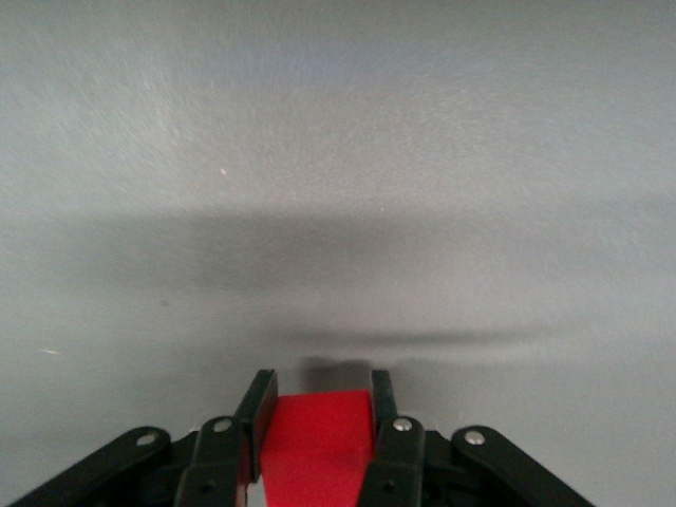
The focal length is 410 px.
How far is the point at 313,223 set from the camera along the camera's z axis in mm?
162

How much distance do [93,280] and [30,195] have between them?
1.66 inches

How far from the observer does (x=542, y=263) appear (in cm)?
16.0

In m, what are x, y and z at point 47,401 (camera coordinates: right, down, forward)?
(-0.133, 0.066, 0.183)

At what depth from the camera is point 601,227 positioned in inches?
6.16

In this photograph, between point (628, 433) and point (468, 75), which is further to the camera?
point (628, 433)

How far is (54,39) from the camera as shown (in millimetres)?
152

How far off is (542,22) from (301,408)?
0.530 ft

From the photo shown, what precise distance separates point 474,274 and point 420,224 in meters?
0.030

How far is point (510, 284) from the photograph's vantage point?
6.41 inches

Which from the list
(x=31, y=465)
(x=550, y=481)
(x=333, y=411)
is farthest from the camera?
(x=31, y=465)

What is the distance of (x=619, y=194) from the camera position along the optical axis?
15.4 centimetres

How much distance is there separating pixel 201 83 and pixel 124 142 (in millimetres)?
39

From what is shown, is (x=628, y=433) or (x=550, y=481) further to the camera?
(x=628, y=433)

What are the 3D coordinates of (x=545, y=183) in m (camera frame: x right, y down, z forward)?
(0.078, -0.027, 0.155)

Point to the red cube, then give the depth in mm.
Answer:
(315, 436), 131 mm

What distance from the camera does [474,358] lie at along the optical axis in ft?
0.555

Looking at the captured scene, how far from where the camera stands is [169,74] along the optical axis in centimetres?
15.3
